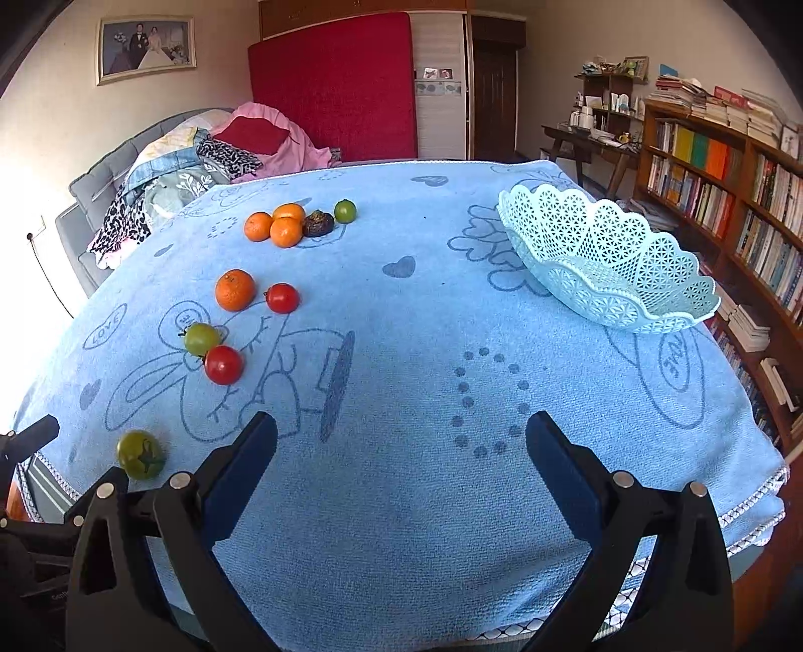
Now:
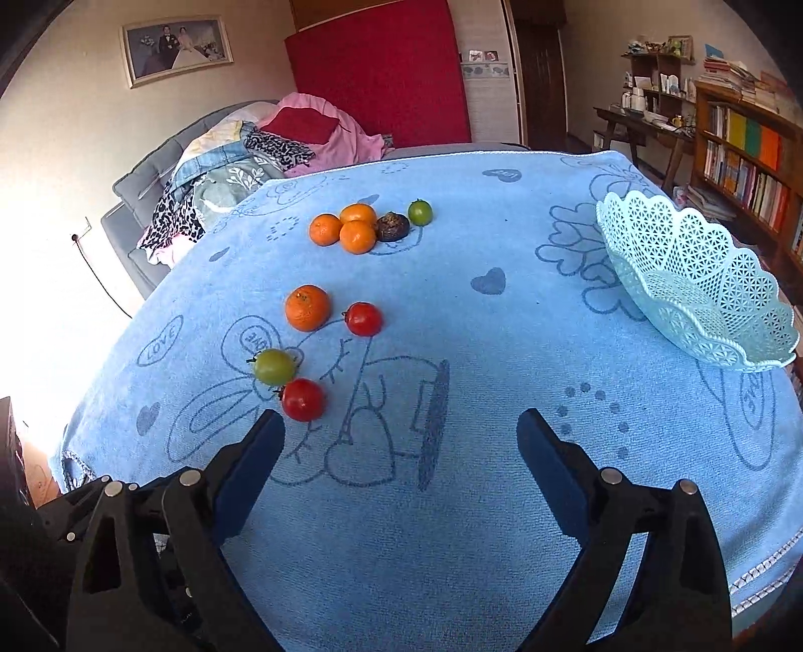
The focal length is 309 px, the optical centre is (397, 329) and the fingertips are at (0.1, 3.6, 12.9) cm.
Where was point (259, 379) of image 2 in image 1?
[189, 353]
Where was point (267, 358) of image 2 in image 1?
[197, 331]
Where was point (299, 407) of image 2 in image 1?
[219, 372]
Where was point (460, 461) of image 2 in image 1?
[360, 415]
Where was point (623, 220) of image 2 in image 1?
[532, 211]
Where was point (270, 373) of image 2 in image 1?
[198, 344]
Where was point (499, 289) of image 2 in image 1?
[408, 273]
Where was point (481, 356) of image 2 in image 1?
[385, 328]
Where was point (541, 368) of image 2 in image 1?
[441, 336]
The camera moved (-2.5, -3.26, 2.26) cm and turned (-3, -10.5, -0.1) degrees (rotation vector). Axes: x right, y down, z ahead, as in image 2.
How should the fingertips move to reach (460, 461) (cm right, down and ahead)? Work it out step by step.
Match in image 1: (360, 415)
Lens distortion: too large to triangulate
Estimated depth ~ 16.1 cm
Right of the camera ~ 3.6 cm
Down from the camera ~ 7.5 cm
Offset = (right, down, depth) - fingertips = (3.6, 7.5, 16.1) - (0.1, 3.6, 12.9) = (3.5, 3.9, 3.2) cm
Is that point where the fingertips would close? no
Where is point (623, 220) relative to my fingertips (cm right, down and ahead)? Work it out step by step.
Match in image 1: (532, 211)
Lens distortion: too large to triangulate
Estimated depth ~ 21.6 cm
Right of the camera ~ 20.8 cm
Down from the camera ~ -10.0 cm
Offset = (right, down, depth) - fingertips = (20.8, -10.0, 21.6) - (0.1, 3.6, 12.9) = (20.7, -13.6, 8.7) cm
Is that point where the fingertips would close? no
